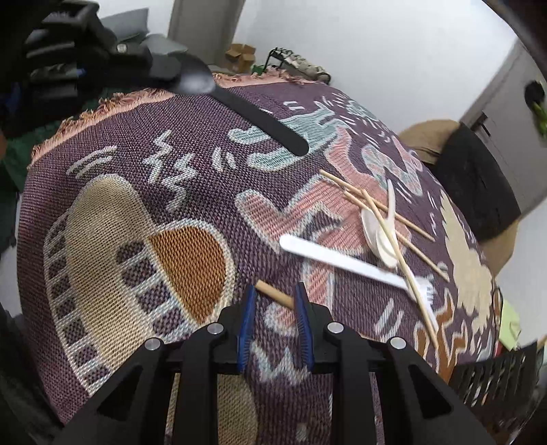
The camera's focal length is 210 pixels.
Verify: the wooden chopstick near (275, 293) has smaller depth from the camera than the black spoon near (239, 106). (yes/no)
No.
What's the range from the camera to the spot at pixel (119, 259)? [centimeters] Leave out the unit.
11.0
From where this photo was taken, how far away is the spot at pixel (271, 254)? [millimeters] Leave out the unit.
147
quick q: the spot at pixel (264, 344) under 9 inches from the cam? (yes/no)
Yes.
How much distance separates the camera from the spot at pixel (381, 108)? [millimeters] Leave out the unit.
1269
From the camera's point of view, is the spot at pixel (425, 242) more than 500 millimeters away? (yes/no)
No.
